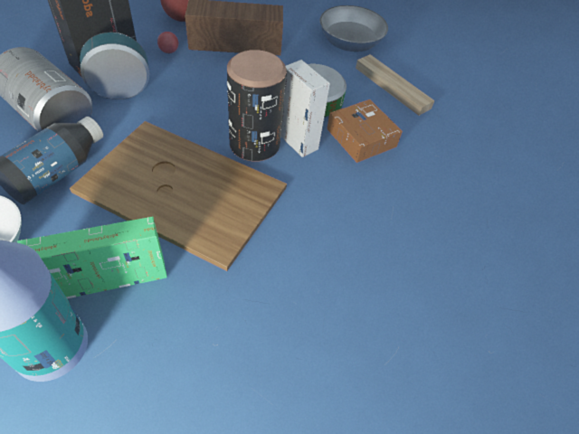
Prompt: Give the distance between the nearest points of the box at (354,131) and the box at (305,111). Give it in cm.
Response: 3

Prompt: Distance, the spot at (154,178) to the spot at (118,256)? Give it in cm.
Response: 15

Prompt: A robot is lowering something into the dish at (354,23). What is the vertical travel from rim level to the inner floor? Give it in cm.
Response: 2

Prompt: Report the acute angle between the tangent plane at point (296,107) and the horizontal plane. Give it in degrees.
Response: 90

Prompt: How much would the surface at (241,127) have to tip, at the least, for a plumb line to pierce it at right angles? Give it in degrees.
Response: 90

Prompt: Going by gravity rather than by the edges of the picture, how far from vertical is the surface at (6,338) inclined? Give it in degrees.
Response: 0

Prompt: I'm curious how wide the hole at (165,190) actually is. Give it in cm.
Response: 2

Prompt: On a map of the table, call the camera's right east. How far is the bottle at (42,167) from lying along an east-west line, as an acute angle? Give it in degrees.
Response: 55

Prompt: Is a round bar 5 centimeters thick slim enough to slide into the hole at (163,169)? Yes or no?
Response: No

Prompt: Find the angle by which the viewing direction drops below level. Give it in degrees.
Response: 52

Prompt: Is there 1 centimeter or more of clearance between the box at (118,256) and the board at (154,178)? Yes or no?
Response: Yes

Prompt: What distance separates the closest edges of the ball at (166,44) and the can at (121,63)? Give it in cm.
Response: 7

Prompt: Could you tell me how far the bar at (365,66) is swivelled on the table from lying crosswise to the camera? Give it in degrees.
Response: 52

